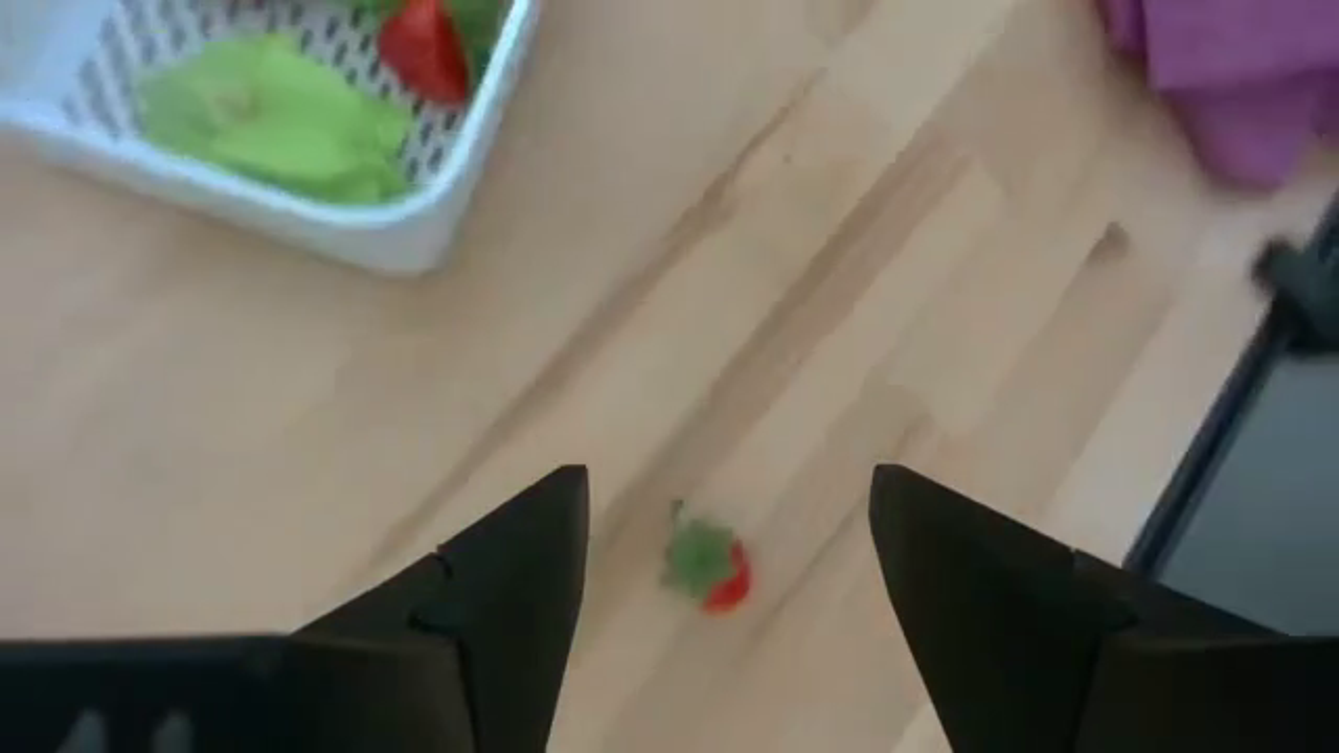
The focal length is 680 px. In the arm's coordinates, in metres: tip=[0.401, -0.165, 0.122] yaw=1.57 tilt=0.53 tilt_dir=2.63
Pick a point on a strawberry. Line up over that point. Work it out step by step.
Strawberry: at (708, 572)
Spot straight below the gripper: (604, 478)
Offset right in the image ≈ 0.034 m
Offset up in the image ≈ -0.031 m
Image right, in the arm's axes = (cos(yaw), sin(yaw)) = (cos(1.57), sin(1.57)) = (0.001, 1.000)
Image up, in the arm's axes = (-sin(yaw), cos(yaw)) = (-1.000, 0.001)
Move = offset right × image right + offset up × image up = 0.034 × (0.001, 1.000) + (-0.031) × (-1.000, 0.001) = (0.031, 0.034) m
Target = tip + move = (0.401, -0.165) + (0.031, 0.034) = (0.432, -0.131) m
Distance to move = √(0.031² + 0.034²) = 0.046 m
Lined up before the move (within 0.02 m)? 0.046 ≥ 0.02, so no
